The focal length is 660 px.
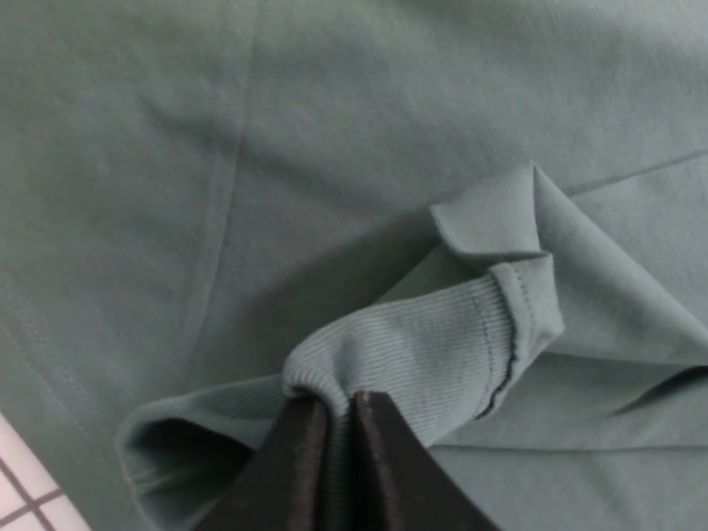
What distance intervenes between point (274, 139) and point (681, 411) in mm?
153

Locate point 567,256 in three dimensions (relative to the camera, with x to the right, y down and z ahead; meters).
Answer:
(0.061, -0.003, 0.193)

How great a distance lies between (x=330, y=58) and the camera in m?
0.178

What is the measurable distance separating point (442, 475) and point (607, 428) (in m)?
0.145

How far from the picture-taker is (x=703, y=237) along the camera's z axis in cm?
20.9

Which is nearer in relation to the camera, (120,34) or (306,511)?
(306,511)

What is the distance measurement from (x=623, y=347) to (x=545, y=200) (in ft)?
0.169

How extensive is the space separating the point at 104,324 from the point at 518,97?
0.132 metres

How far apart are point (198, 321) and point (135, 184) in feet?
0.140

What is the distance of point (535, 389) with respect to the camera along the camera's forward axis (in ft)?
0.666

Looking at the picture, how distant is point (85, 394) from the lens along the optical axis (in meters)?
0.188

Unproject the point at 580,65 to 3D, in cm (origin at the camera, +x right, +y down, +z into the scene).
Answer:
(6.3, -5.6, 19.1)

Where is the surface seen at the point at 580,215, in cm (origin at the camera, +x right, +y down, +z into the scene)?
(6.5, -1.4, 19.6)

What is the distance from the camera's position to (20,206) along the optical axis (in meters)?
0.173

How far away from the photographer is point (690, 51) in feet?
0.640

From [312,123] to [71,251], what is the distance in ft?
0.242

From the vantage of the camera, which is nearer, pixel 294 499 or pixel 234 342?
pixel 294 499

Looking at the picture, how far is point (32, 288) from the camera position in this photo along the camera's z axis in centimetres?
17.9

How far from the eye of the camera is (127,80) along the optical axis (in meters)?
0.169

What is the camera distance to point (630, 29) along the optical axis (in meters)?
0.191
